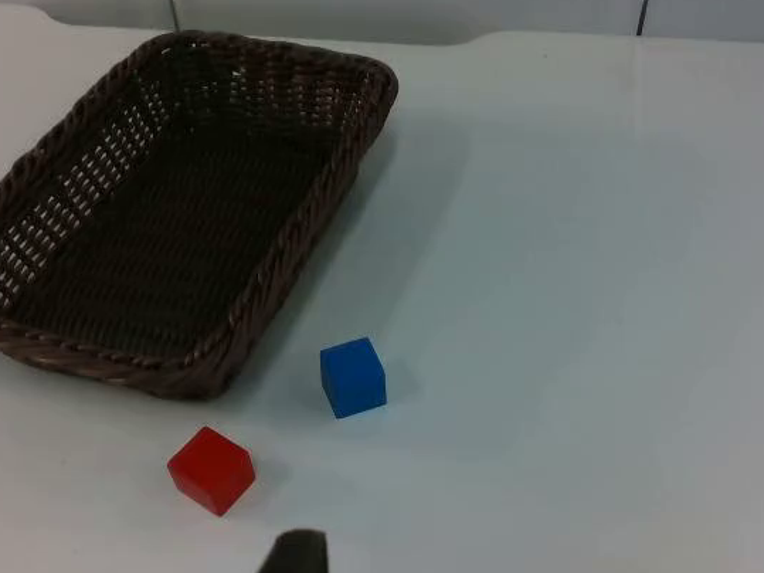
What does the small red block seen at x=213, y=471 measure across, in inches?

1.5 inches.

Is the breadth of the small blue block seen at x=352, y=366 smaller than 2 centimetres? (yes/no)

No.

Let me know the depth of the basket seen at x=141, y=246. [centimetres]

56.3 centimetres.

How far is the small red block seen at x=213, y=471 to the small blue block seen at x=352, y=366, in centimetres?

9.3 centimetres.

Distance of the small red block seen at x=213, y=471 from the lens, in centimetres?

43.0 centimetres.

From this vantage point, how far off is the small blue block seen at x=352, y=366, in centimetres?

46.6 centimetres.

